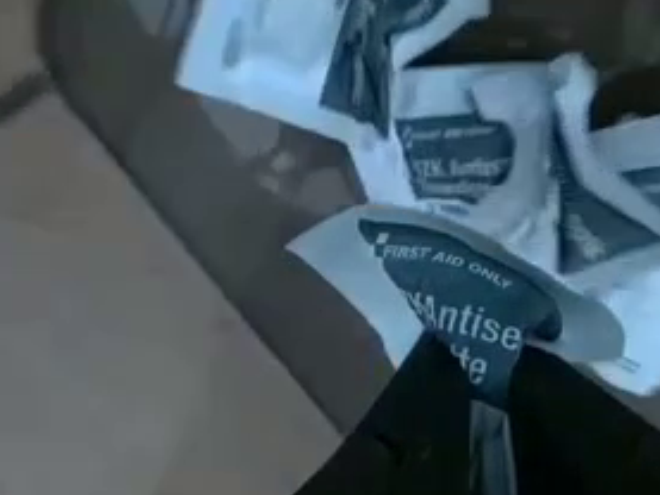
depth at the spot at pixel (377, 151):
15.1cm
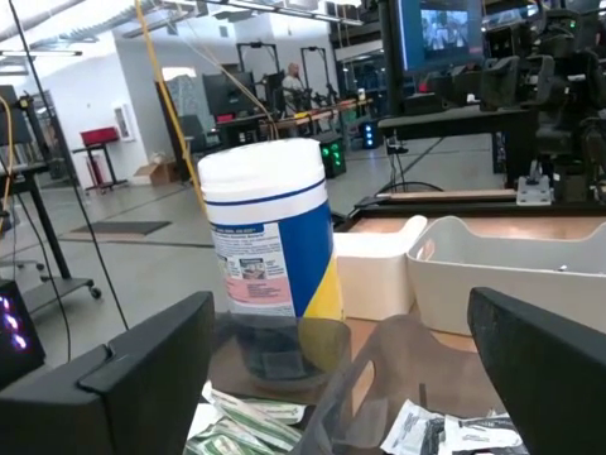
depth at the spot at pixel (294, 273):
33.0cm
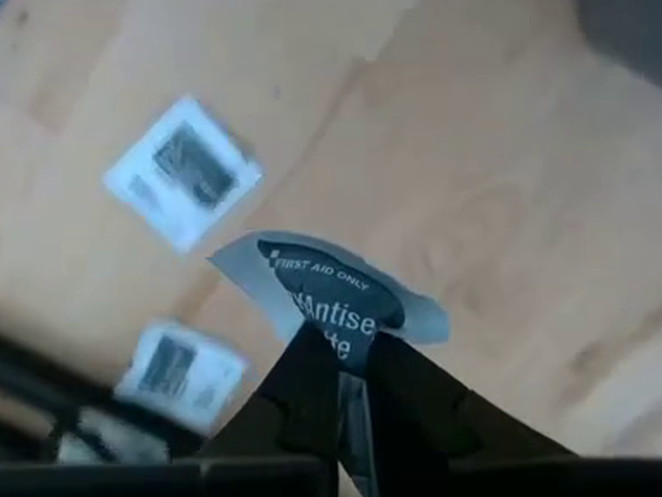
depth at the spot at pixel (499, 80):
23.1cm
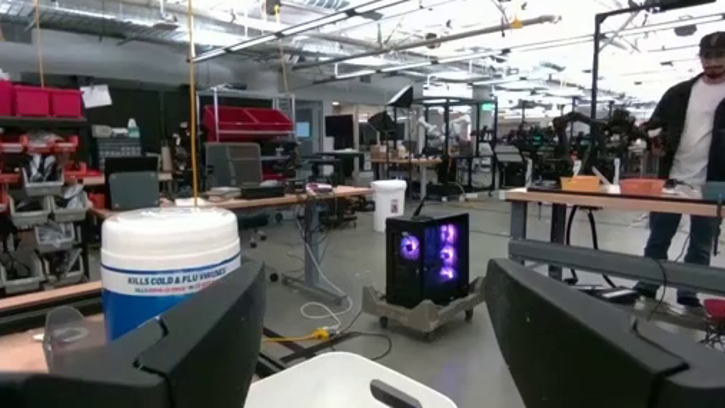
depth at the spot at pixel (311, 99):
517.9cm
